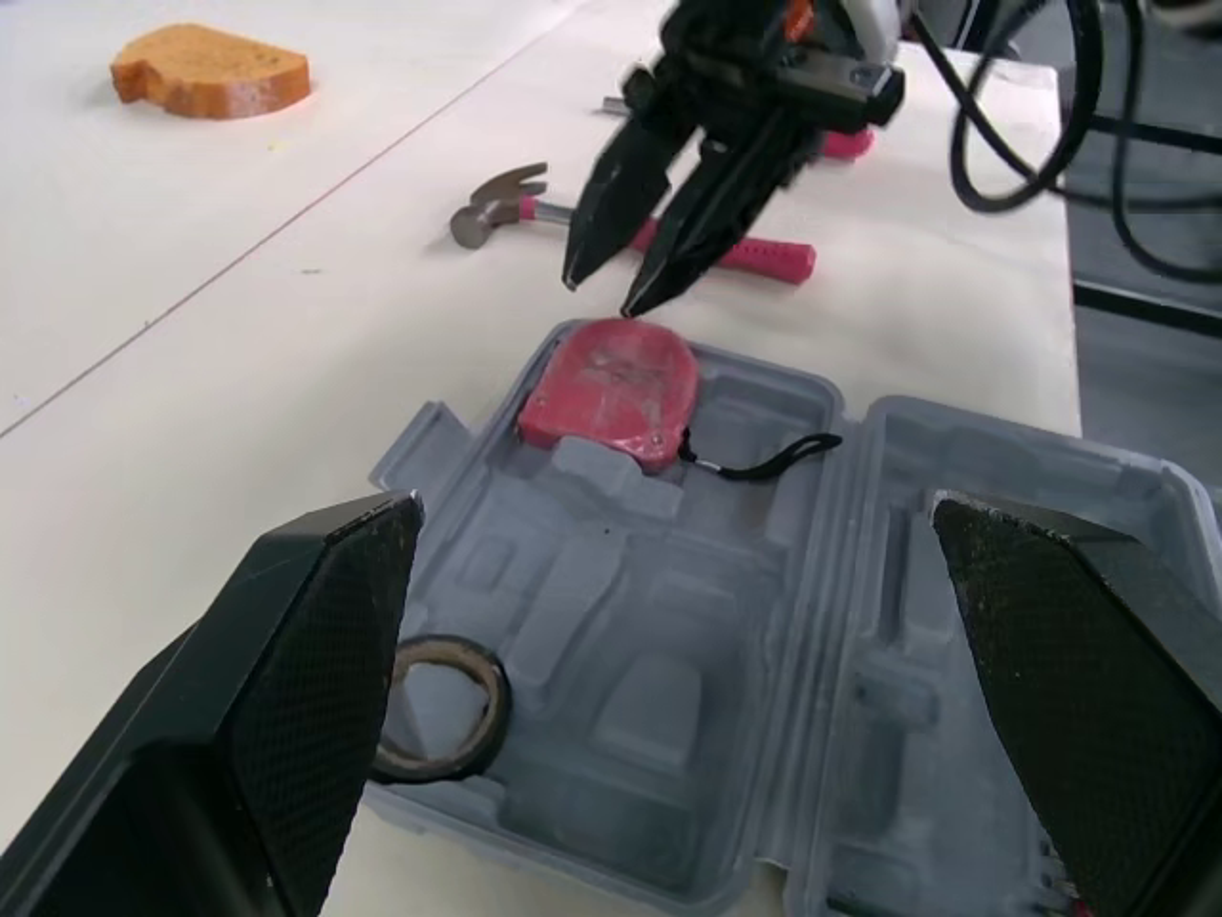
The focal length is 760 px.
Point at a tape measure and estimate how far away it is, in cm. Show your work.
Position in the image: (611, 392)
Opposite edges: (543, 373), (694, 407)
Apparent size = √((694 − 543)² + (407 − 373)²) = 155 px
Physical size ≈ 5.9 cm
Depth = focal length × physical size ÷ apparent size = 760 × 5.9 ÷ 155 = 28.9 cm
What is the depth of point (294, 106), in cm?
48.3
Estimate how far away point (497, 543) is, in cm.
24.4
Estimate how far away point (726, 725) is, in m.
0.21
